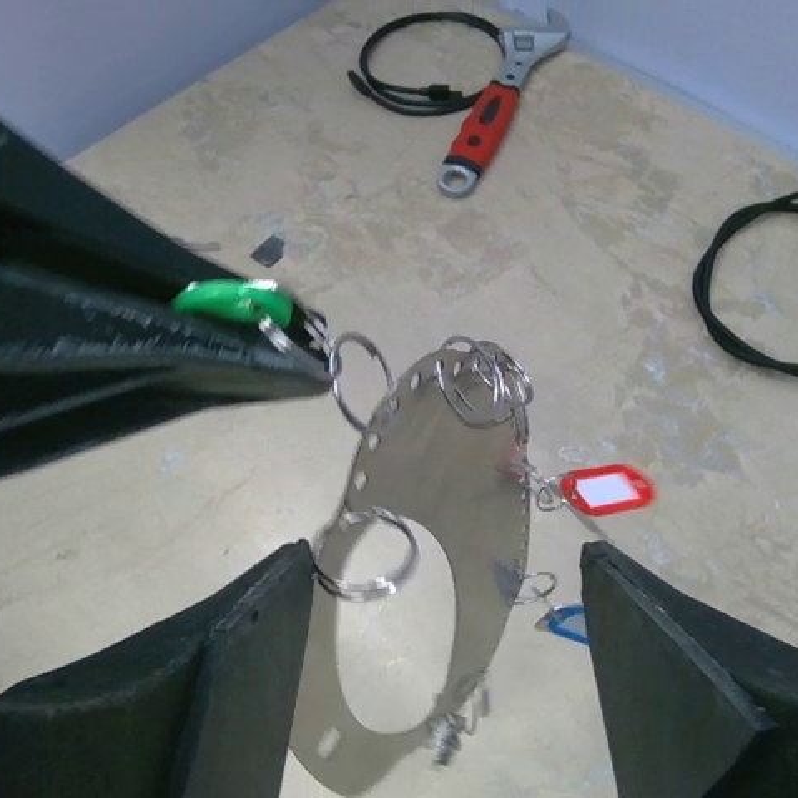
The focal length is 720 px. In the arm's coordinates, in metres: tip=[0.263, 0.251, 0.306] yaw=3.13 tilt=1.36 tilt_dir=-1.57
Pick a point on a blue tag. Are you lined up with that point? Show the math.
Blue tag: at (557, 624)
Where the gripper would land if lowered straight down: (493, 729)
Gap right in the picture ≈ 0.039 m
Gap up in the picture ≈ 0.056 m
Picture right, in the arm's axes = (cos(yaw), sin(yaw)) = (cos(3.13), sin(3.13)) = (-1.000, 0.012)
Picture up, in the arm's axes = (-sin(yaw), cos(yaw)) = (-0.012, -1.000)
Move = gap right × picture right + gap up × picture up = 0.039 × (-1.000, 0.012) + 0.056 × (-0.012, -1.000) = (-0.040, -0.056) m
New position = tip + move = (0.263, 0.251) + (-0.040, -0.056) = (0.223, 0.195) m
Length of the move = √((-0.040)² + (-0.056)²) = 0.069 m
Lined up (within 0.02 m)? 0.069 ≥ 0.02, so no
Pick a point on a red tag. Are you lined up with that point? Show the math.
Red tag: at (609, 489)
Where the gripper would land if lowered straight down: (493, 729)
Gap right in the picture ≈ 0.077 m
Gap up in the picture ≈ 0.141 m
Picture right, in the arm's axes = (cos(yaw), sin(yaw)) = (cos(3.13), sin(3.13)) = (-1.000, 0.012)
Picture up, in the arm's axes = (-sin(yaw), cos(yaw)) = (-0.012, -1.000)
Move = gap right × picture right + gap up × picture up = 0.077 × (-1.000, 0.012) + 0.141 × (-0.012, -1.000) = (-0.079, -0.140) m
New position = tip + move = (0.263, 0.251) + (-0.079, -0.140) = (0.184, 0.111) m
Length of the move = √((-0.079)² + (-0.140)²) = 0.161 m
Lined up (within 0.02 m)? 0.161 ≥ 0.02, so no
